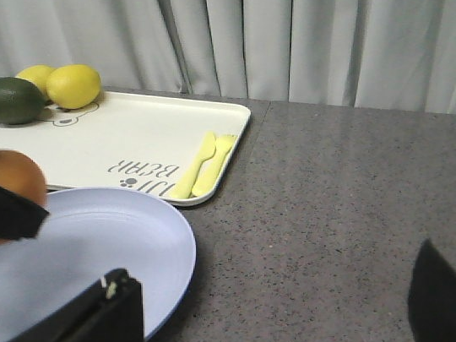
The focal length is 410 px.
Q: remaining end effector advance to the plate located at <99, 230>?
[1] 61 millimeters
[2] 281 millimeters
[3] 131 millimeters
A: [2]
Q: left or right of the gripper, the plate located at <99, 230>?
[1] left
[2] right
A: [1]
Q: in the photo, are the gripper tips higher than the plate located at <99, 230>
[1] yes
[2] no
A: [2]
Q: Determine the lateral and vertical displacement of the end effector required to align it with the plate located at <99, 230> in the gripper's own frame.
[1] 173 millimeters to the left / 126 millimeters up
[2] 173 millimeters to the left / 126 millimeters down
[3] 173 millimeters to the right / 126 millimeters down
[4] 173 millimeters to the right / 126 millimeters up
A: [2]
